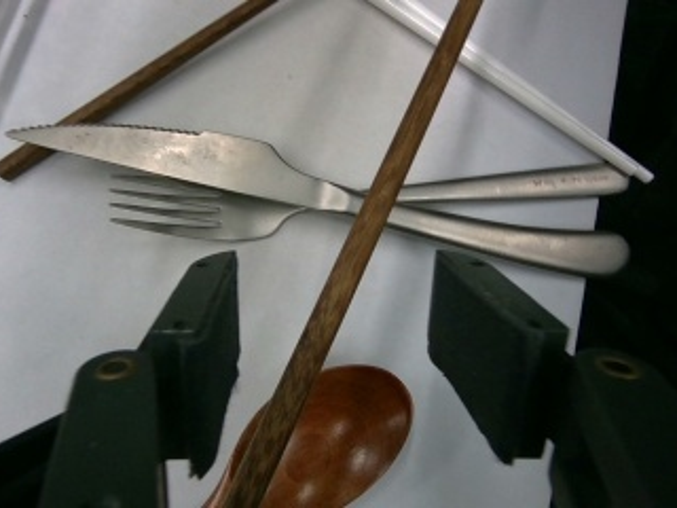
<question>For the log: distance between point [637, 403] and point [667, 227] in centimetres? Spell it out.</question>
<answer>Twenty-one centimetres.</answer>
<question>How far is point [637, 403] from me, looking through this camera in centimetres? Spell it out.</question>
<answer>Six centimetres.</answer>
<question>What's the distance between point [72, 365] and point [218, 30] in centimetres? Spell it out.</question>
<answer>Fourteen centimetres.</answer>
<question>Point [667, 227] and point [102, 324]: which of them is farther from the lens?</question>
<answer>Point [667, 227].</answer>
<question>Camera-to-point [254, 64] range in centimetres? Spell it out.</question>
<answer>Nineteen centimetres.</answer>
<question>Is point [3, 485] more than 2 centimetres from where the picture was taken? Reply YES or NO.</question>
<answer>YES.</answer>
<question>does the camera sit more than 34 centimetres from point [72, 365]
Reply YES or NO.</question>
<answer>NO.</answer>
